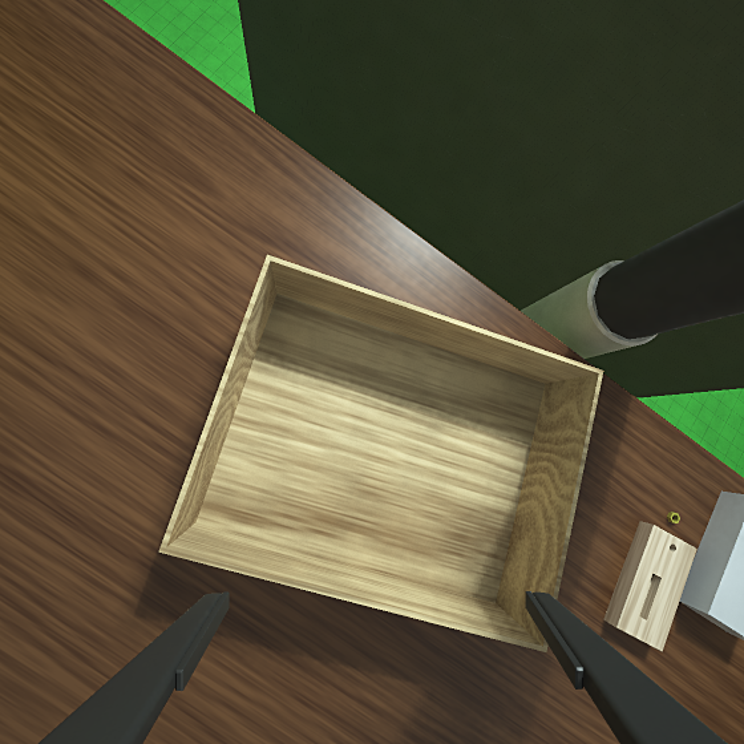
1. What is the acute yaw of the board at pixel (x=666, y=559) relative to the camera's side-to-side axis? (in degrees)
62
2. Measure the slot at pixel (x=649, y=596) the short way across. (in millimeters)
10
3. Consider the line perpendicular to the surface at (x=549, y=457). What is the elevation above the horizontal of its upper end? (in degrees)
0
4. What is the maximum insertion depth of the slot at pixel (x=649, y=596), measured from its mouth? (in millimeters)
9
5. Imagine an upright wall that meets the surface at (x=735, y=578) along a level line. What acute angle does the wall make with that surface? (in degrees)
90
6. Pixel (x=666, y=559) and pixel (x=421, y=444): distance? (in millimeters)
257
